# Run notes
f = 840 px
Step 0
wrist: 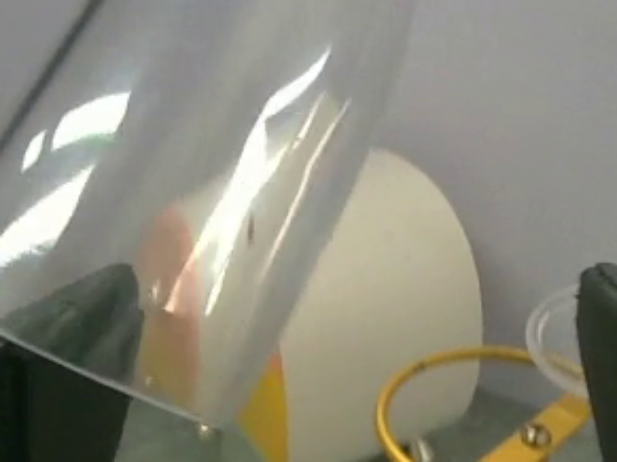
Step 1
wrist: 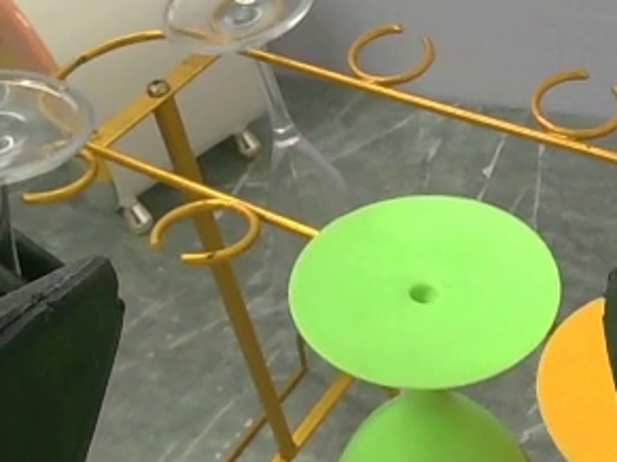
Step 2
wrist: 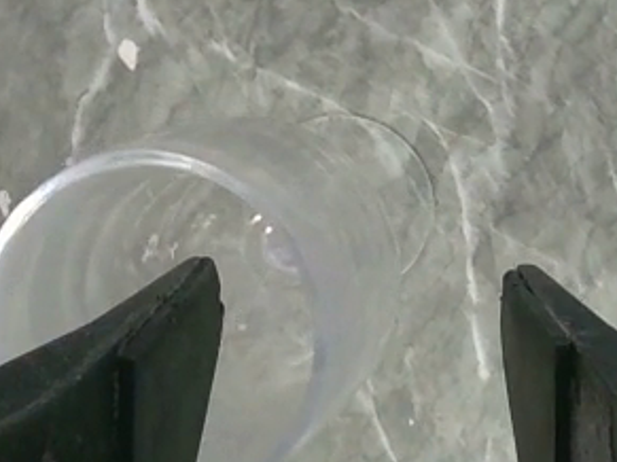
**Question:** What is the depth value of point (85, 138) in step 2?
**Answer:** 32.4 centimeters.

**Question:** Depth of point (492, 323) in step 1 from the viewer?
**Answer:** 22.1 centimeters.

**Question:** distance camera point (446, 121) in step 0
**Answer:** 70.6 centimeters.

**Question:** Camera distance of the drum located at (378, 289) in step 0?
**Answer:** 57.7 centimeters.

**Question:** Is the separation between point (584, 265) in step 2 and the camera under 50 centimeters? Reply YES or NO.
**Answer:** YES.

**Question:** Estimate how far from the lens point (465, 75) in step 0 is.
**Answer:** 67.6 centimeters.

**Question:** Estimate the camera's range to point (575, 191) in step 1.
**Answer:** 70.0 centimeters.

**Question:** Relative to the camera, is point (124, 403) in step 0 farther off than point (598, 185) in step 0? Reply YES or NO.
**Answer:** NO.

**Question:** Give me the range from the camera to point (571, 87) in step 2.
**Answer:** 28.4 centimeters.

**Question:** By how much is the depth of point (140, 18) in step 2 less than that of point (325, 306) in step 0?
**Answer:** 24.4 centimeters.

